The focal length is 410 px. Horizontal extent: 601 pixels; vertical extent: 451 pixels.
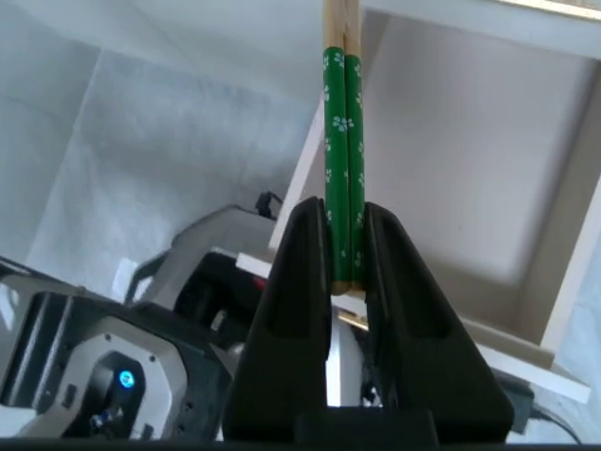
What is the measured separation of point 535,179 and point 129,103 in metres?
1.08

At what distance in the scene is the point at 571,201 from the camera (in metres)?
0.54

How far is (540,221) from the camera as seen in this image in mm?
596

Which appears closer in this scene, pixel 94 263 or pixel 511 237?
pixel 511 237

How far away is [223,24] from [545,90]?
1.671ft

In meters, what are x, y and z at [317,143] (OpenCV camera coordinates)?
(0.022, -0.106, 0.523)

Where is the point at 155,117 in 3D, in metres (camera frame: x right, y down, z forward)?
(-0.414, -0.312, 1.182)

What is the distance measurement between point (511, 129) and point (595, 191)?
169 mm

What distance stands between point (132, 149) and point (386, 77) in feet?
2.74

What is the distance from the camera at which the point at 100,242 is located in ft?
4.08

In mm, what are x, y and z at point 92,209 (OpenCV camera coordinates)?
(-627, -48, 1246)

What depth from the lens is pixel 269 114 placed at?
3.588ft

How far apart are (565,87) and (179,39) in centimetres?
70.0

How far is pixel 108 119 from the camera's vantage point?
1.22 meters

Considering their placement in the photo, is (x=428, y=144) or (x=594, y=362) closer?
(x=428, y=144)

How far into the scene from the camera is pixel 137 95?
1.20 m

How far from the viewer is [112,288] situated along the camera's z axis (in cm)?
124.1

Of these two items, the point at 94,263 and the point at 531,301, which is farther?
the point at 94,263

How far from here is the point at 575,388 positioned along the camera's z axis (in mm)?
405

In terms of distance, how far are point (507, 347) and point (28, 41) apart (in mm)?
1228

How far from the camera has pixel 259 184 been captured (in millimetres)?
1097

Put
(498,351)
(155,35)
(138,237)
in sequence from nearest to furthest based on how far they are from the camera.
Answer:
1. (498,351)
2. (155,35)
3. (138,237)

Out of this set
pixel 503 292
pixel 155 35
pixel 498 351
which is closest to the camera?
pixel 498 351
